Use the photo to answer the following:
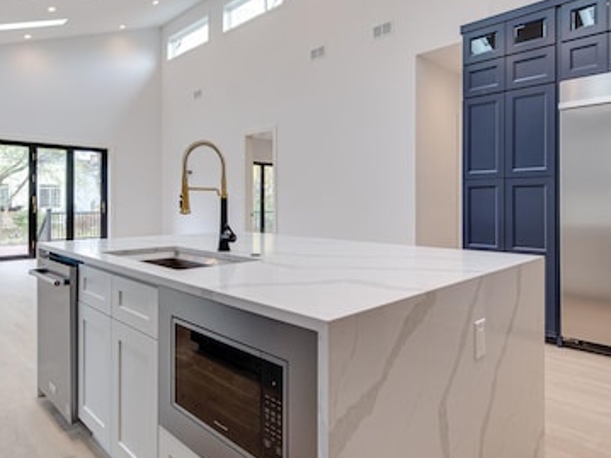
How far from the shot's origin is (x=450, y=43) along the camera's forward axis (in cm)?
498

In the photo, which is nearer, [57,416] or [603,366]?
[57,416]

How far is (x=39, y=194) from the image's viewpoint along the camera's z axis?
898cm

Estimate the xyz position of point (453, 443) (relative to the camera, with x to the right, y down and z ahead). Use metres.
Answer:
(0.44, 0.63, 1.50)

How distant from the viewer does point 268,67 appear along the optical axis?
7.40 m

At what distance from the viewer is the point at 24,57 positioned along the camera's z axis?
28.0ft

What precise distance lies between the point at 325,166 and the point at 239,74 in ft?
8.75

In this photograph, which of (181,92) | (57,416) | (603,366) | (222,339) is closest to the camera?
(222,339)

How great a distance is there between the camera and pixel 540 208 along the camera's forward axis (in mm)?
4003

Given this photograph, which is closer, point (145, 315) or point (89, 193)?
point (145, 315)

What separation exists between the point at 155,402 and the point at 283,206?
5580 mm

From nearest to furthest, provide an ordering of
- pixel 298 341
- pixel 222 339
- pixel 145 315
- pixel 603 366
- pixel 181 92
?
1. pixel 298 341
2. pixel 222 339
3. pixel 145 315
4. pixel 603 366
5. pixel 181 92

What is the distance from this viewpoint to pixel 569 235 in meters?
3.82

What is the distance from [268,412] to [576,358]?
10.5ft

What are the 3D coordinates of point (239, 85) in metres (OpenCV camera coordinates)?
(-1.11, -2.38, 8.02)

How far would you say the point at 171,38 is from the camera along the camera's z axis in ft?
32.6

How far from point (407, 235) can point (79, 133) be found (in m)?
6.92

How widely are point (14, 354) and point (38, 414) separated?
1.23 metres

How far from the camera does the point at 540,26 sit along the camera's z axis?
3.92 meters

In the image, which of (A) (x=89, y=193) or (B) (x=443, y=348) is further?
(A) (x=89, y=193)

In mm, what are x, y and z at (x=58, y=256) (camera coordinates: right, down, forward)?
(-1278, 136, 2527)

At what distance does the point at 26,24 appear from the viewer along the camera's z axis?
23.9 feet

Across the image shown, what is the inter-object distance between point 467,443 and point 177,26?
986cm
